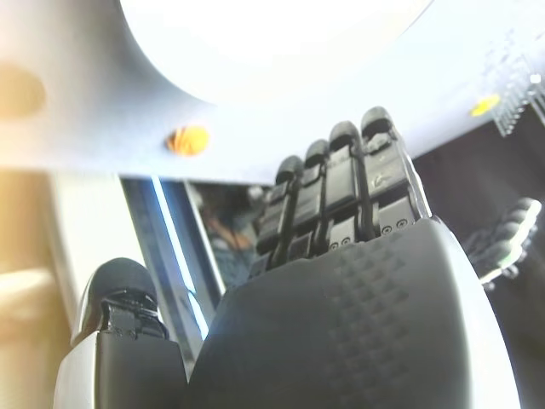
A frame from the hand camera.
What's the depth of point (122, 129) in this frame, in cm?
Around 24.7 centimetres
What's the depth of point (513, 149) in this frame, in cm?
Around 76.2 centimetres
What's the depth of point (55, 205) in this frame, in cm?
Around 52.5 centimetres
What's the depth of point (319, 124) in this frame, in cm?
Around 39.3 centimetres
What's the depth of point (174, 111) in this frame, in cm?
Around 25.3 centimetres
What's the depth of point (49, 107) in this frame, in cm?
Around 19.4 centimetres
